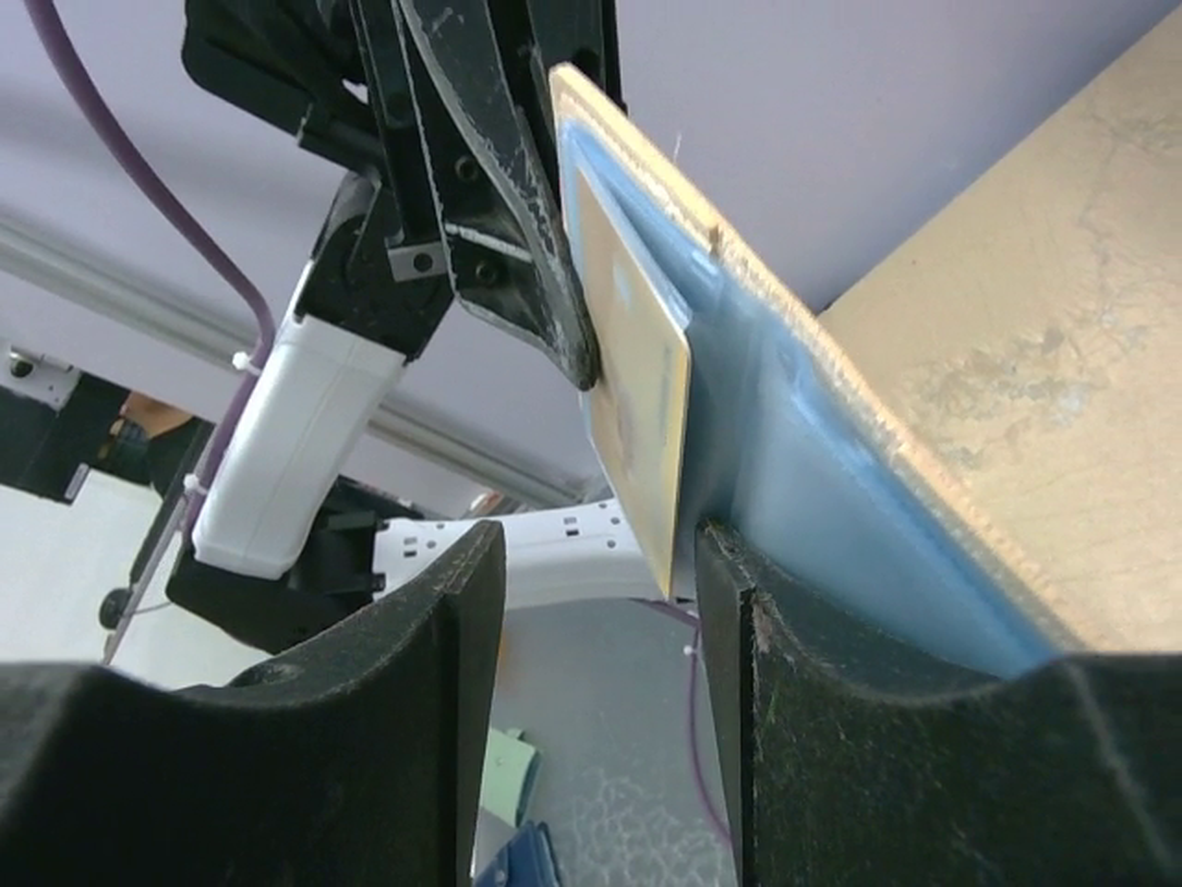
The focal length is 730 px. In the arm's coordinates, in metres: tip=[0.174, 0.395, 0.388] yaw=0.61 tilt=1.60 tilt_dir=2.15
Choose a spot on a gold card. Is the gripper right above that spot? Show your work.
Gold card: pixel (638, 401)
Going straight down, the gripper lands at: (663, 562)
Error right in the image ≈ 0.021 m (measured parallel to the ground, though from here the point appears left of the landing spot)
Error up in the image ≈ 0.017 m
Image right, in the arm's axes = (cos(yaw), sin(yaw)) = (cos(0.61), sin(0.61)) = (0.820, 0.573)
Image up, in the arm's axes = (-sin(yaw), cos(yaw)) = (-0.573, 0.820)
Move = error right × image right + error up × image up = 0.021 × (0.820, 0.573) + 0.017 × (-0.573, 0.820) = (0.007, 0.026) m
New position = tip + move = (0.174, 0.395) + (0.007, 0.026) = (0.181, 0.421) m
Length of the move = √(0.007² + 0.026²) = 0.027 m
Lined up (within 0.02 m)? 0.027 ≥ 0.02, so no
